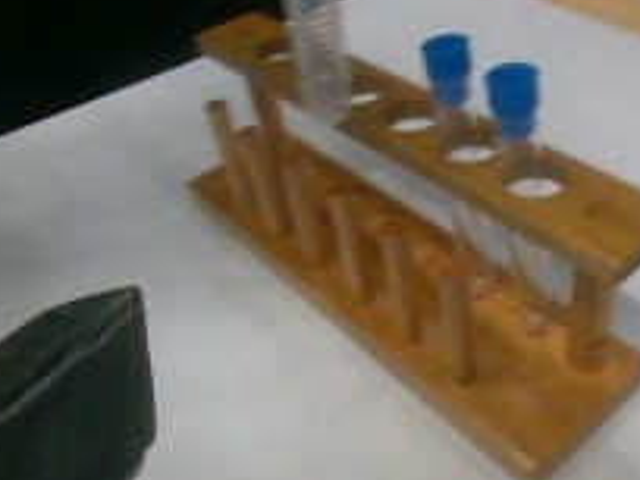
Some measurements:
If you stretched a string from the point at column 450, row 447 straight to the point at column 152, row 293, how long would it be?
16.6 cm

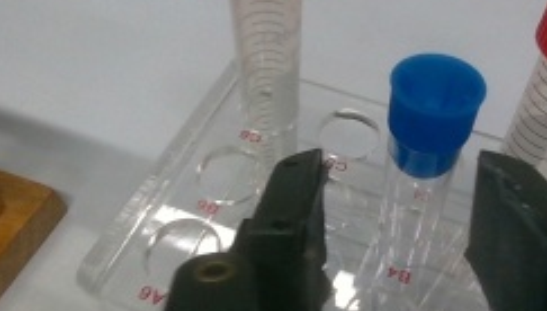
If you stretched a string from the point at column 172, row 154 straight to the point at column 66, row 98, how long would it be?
13.9 cm

